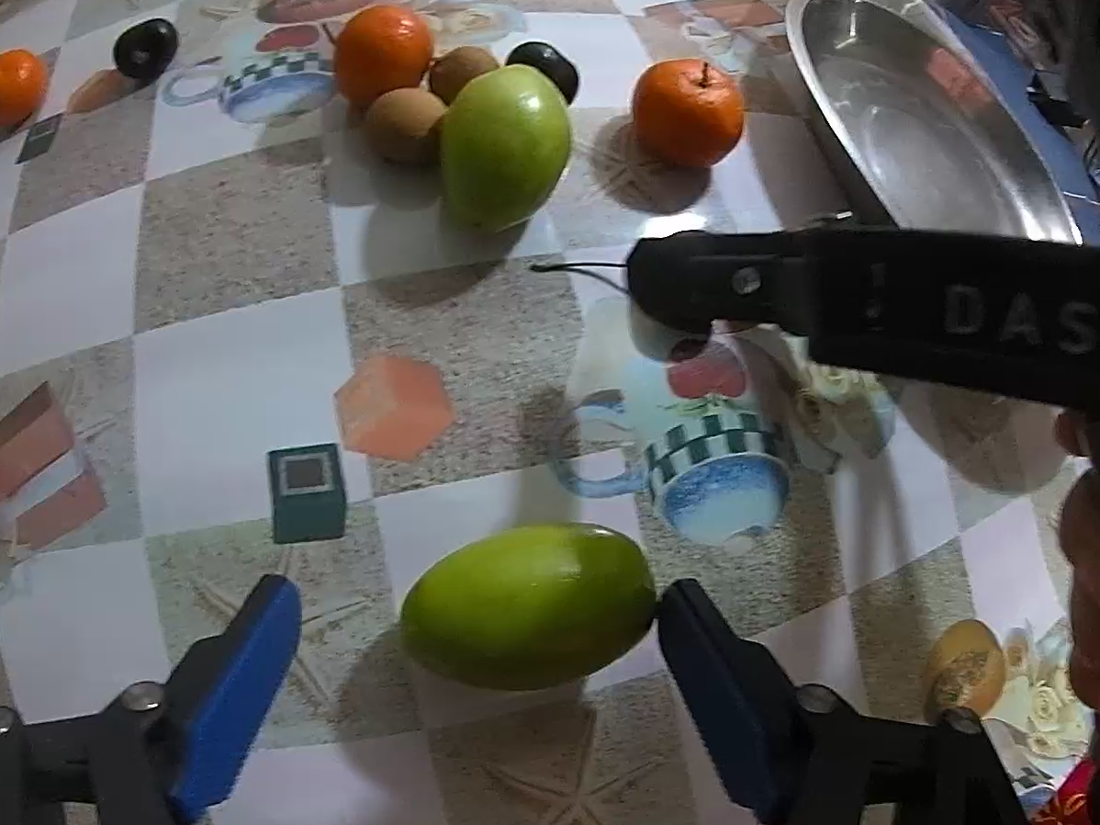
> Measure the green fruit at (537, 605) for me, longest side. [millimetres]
That's around 55 millimetres.
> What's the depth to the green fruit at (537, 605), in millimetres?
Depth: 108 millimetres.
